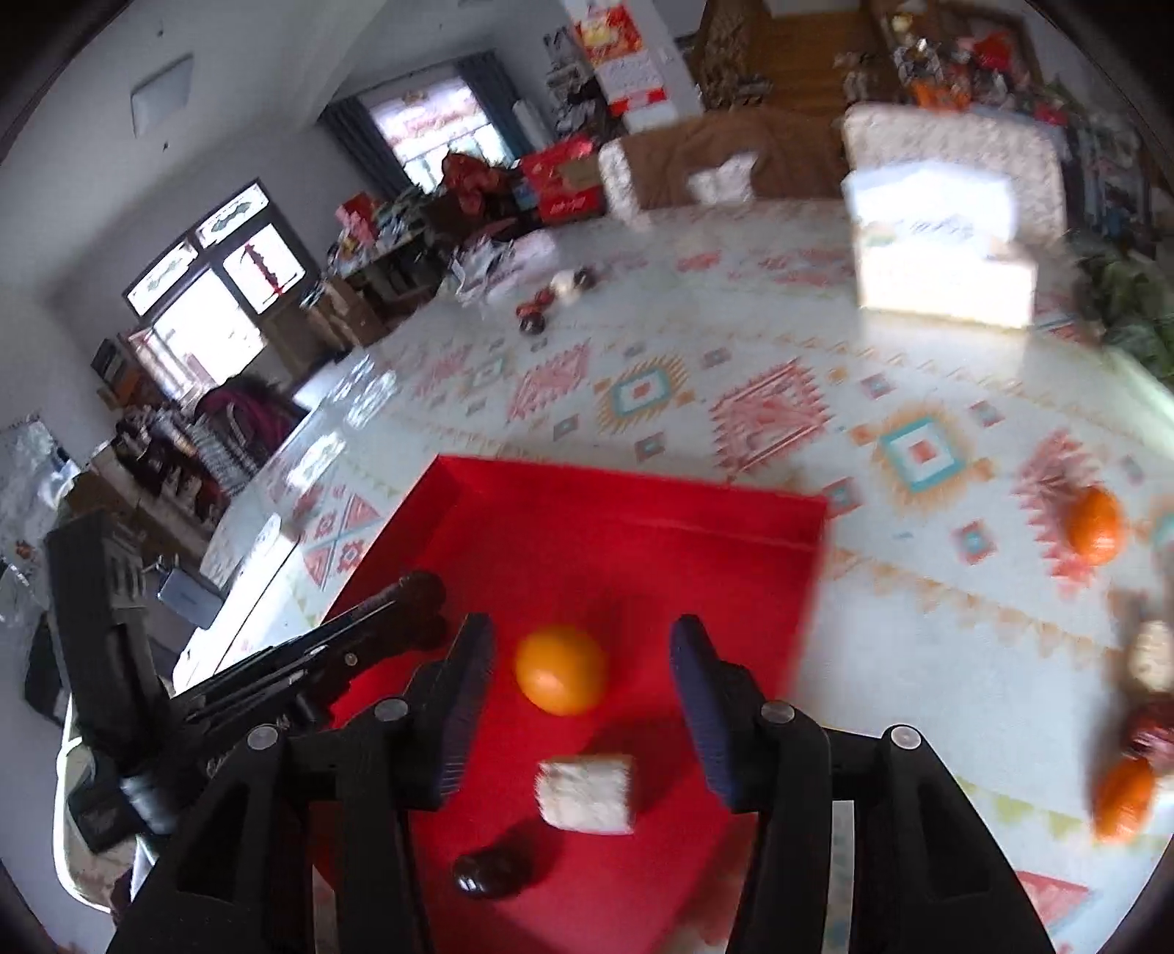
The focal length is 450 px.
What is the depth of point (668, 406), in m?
0.274
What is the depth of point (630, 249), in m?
0.500
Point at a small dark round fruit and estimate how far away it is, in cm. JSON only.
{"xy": [485, 874], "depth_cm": 11.9}
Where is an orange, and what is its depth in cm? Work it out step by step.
Location: (562, 668)
Edge pixels: (513, 671), (607, 671)
Apparent size = 607 - 513 = 94 px
Actual size ≈ 3.6 cm
Depth = focal length · actual size / apparent size = 450 · 3.6 / 94 = 17.2 cm
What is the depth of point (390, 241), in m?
3.074
